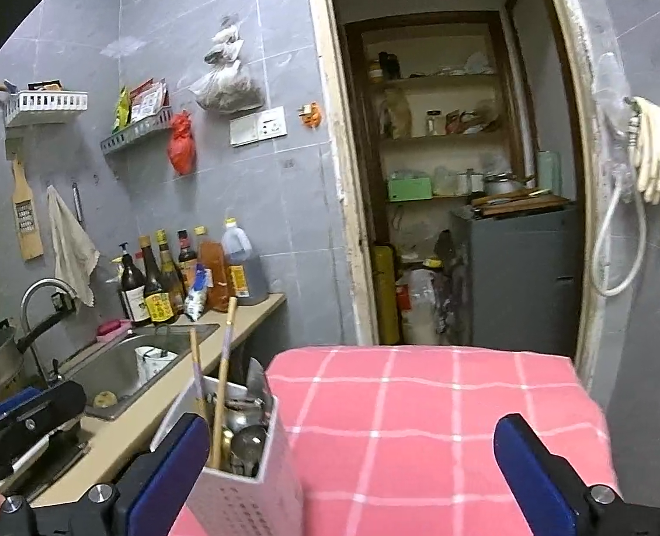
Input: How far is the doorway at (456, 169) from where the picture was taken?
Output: Close to 209.2 cm.
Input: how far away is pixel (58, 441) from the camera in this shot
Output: I'd say 39.6 cm.
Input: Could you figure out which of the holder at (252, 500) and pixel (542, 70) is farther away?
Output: Looks like pixel (542, 70).
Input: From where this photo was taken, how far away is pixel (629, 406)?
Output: 72.0 cm.
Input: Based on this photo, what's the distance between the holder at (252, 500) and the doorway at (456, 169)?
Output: Looks like 220.6 cm.
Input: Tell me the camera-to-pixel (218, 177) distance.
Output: That's 103.4 cm.
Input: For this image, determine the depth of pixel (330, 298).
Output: Around 104.8 cm.
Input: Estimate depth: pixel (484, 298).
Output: About 127.6 cm from the camera.
